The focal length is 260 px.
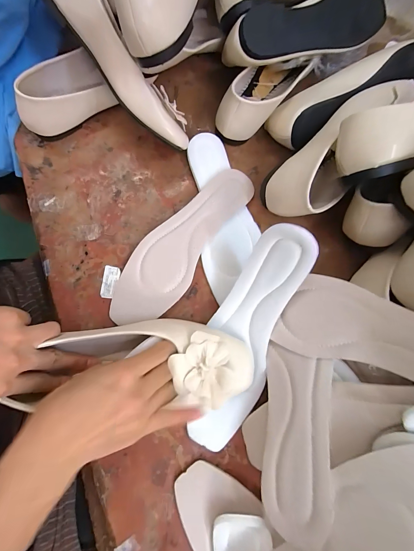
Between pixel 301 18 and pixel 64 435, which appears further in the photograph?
pixel 301 18

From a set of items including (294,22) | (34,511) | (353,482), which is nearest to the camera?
(34,511)

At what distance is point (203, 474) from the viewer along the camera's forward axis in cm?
29.4

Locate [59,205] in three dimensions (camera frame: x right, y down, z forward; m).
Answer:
(-0.201, -0.098, 0.319)

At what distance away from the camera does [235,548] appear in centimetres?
27.5

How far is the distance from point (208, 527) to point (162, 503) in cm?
4.9

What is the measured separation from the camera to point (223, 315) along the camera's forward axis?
30.3 cm

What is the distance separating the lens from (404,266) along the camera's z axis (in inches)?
11.00

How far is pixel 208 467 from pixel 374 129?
15.16 inches

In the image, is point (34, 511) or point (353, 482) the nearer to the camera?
point (34, 511)

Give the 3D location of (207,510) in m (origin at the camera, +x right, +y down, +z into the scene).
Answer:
(-0.004, 0.232, 0.289)

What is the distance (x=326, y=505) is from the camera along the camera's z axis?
9.49 inches

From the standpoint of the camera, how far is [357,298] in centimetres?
27.0

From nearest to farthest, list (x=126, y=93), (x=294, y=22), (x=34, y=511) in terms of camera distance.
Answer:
(x=34, y=511) → (x=126, y=93) → (x=294, y=22)

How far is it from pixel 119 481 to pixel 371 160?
0.420 m

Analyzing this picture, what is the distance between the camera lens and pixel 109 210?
325 mm

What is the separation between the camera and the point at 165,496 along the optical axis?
291 millimetres

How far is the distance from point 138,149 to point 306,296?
292 mm

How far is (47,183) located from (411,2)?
60.6 centimetres

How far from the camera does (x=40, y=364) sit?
24.1cm

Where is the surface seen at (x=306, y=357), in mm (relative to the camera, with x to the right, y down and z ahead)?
(96, 77, 280)

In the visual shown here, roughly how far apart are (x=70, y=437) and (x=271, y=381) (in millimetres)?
195
